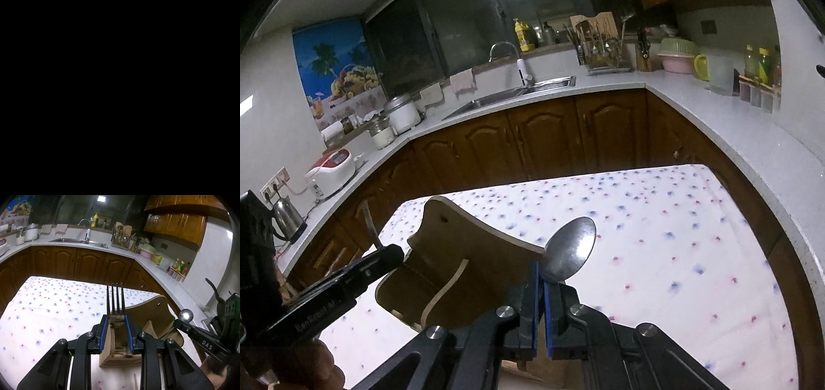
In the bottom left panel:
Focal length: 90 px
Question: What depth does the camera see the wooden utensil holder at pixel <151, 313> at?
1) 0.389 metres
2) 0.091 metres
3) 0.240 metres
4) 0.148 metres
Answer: 4

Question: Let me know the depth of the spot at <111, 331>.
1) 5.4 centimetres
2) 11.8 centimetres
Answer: 2

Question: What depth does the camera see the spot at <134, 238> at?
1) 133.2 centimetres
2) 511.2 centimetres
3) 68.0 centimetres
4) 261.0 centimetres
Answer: 1

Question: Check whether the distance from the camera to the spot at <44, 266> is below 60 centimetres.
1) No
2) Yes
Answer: 1

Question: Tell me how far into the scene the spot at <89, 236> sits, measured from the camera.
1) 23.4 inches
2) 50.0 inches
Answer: 2

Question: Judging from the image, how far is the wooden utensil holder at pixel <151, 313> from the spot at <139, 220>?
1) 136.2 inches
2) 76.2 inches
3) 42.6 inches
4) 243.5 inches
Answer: 2

